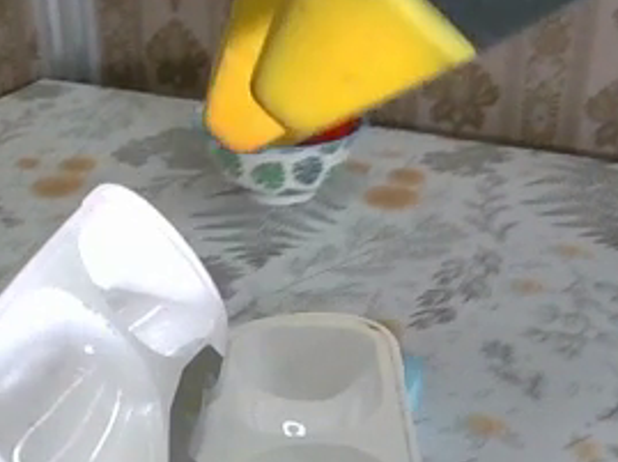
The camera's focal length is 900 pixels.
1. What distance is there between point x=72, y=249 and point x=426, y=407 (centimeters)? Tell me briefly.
I'd say 35.6 cm.
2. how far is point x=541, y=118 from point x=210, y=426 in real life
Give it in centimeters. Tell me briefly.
Best guess: 73.0 cm.
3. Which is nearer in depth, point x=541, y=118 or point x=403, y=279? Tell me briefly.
Point x=403, y=279.
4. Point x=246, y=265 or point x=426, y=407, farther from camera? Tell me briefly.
Point x=246, y=265 sits farther back.
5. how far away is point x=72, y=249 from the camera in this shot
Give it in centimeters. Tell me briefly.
Somewhere near 8.4 cm.
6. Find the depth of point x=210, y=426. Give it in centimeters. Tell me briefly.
That's 7.7 cm.
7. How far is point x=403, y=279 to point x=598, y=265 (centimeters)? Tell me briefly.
roughly 12.4 cm
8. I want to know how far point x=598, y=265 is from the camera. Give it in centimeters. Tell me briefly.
That's 55.1 cm.
